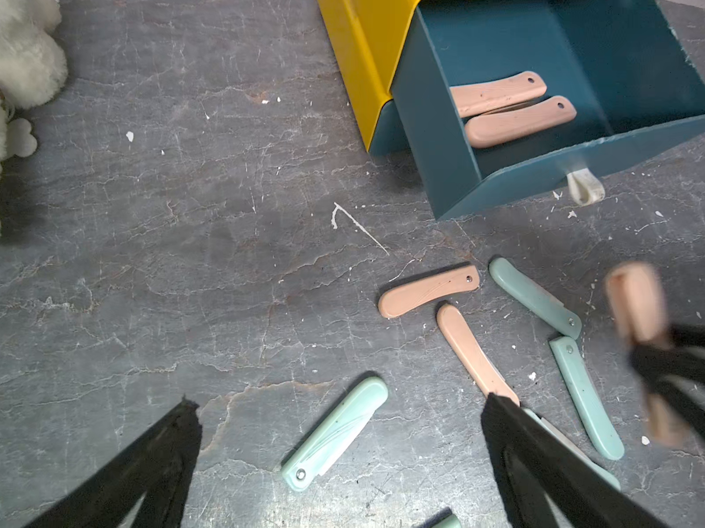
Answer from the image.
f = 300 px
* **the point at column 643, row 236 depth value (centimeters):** 32.9
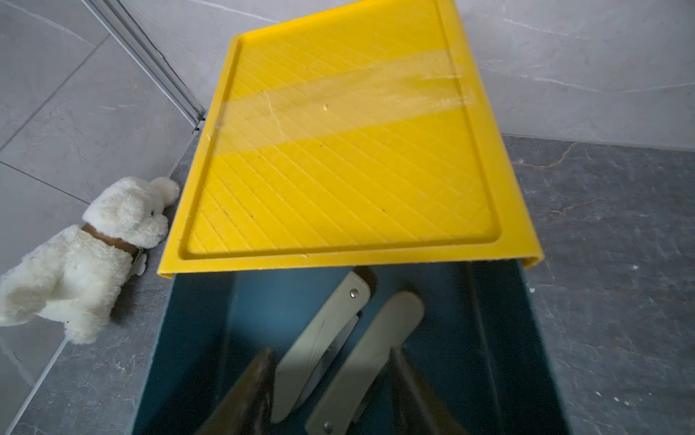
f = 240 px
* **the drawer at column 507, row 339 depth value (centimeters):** 12.0
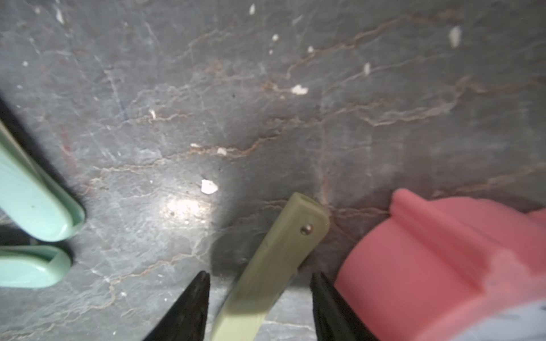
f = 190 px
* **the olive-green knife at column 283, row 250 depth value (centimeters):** 8.7
